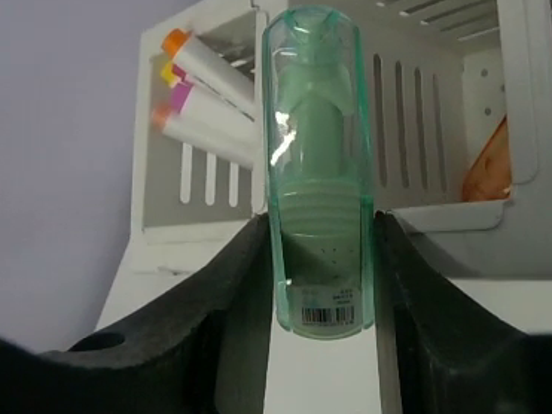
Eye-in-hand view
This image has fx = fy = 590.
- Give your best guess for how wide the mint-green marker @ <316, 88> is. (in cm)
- Somewhere near 2.4 cm.
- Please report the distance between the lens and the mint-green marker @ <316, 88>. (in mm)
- 125 mm or so.
